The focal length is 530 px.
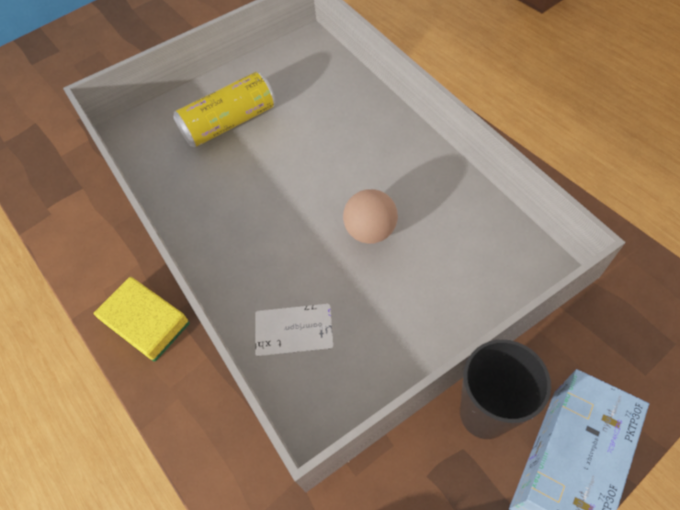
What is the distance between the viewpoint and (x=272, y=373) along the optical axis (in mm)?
574

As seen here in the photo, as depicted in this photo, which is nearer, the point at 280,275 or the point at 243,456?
the point at 243,456

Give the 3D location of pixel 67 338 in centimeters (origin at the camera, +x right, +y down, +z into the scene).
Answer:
(-79.2, 24.3, 156.1)

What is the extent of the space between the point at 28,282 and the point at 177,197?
123.1cm

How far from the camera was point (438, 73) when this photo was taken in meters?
2.018

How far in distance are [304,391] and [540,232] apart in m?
0.337

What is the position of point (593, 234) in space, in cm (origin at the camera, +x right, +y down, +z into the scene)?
(27.2, -2.2, 56.9)

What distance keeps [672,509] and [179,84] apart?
4.546 feet

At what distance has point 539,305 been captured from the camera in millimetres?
520

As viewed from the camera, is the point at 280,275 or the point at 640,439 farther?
the point at 280,275

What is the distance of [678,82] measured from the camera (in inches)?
75.16

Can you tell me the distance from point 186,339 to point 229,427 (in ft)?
0.379

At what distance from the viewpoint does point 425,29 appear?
2151mm

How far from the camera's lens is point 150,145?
2.488ft

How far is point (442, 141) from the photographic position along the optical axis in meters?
0.725

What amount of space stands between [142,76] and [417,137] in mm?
402

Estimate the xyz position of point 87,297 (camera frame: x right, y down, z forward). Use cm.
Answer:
(-30.2, 5.1, 64.3)

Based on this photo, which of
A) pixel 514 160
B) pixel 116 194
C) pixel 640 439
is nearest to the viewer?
pixel 640 439

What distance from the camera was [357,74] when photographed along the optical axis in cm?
80.3

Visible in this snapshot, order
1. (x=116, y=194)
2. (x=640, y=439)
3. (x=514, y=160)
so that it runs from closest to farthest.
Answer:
1. (x=640, y=439)
2. (x=514, y=160)
3. (x=116, y=194)

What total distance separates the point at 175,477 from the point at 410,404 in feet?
0.804

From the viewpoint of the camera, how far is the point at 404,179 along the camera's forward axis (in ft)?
2.283
